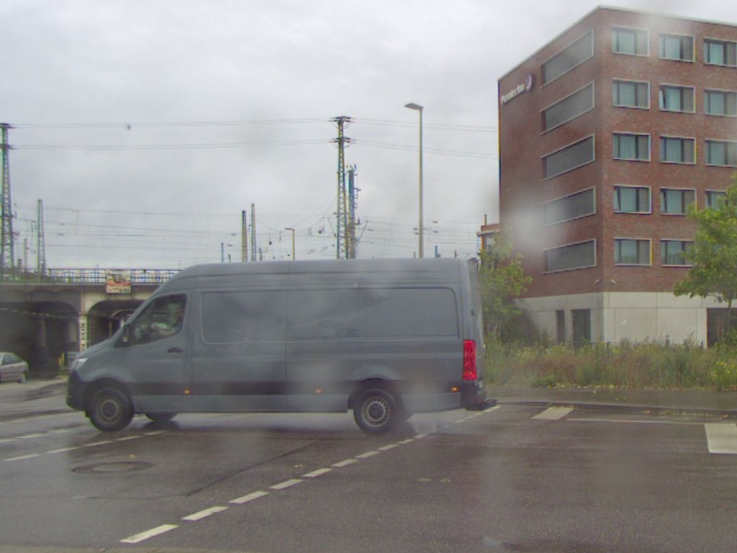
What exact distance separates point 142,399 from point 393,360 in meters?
4.08

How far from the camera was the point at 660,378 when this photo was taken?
18.6m

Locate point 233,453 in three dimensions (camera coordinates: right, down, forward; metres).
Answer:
(-2.05, 2.60, 12.17)

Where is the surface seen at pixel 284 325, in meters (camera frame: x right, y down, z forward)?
(-1.28, 0.74, 12.28)

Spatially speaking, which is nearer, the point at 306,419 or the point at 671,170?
the point at 306,419

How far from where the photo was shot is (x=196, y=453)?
482 inches

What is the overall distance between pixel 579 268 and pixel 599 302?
306 cm

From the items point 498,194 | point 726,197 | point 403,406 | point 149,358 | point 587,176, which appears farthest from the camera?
point 498,194

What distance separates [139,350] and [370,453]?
13.2 ft

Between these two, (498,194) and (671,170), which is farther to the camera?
(498,194)

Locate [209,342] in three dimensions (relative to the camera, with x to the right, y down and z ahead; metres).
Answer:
(-2.45, 1.01, 12.53)

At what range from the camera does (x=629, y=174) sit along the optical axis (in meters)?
46.3

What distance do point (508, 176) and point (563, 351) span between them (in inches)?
1487

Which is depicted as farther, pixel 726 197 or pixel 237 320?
pixel 726 197

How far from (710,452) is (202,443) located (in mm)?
7479

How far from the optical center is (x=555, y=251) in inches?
2004

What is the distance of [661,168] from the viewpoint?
46.9 meters

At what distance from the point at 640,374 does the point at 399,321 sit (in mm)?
9637

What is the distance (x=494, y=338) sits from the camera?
11.6m

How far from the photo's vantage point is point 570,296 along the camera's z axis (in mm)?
48803

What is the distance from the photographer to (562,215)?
49915 millimetres

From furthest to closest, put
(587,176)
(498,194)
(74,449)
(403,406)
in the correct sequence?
1. (498,194)
2. (587,176)
3. (403,406)
4. (74,449)

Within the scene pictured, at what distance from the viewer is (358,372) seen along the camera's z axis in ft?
39.2
